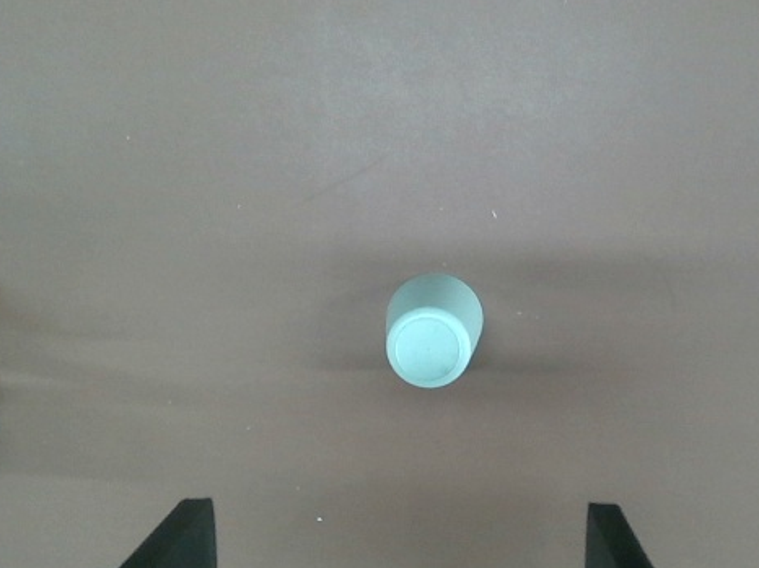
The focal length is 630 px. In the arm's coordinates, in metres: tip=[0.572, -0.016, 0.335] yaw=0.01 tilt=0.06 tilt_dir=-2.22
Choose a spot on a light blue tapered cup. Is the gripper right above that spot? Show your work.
Light blue tapered cup: at (435, 318)
Where the gripper would land: (443, 315)
Offset right in the picture ≈ -0.005 m
Offset up in the picture ≈ -0.001 m
Picture right, in the arm's axes = (cos(yaw), sin(yaw)) = (cos(0.01), sin(0.01)) = (1.000, 0.010)
Picture up, in the arm's axes = (-sin(yaw), cos(yaw)) = (-0.010, 1.000)
Move = offset right · picture right + offset up · picture up = -0.005 · (1.000, 0.010) + (-0.001) · (-0.010, 1.000) = (-0.005, -0.001) m
New position = tip + move = (0.572, -0.016) + (-0.005, -0.001) = (0.567, -0.017) m
Distance to move = √((-0.005)² + (-0.001)²) = 0.005 m
Lined up (within 0.02 m)? 0.005 < 0.02, so yes
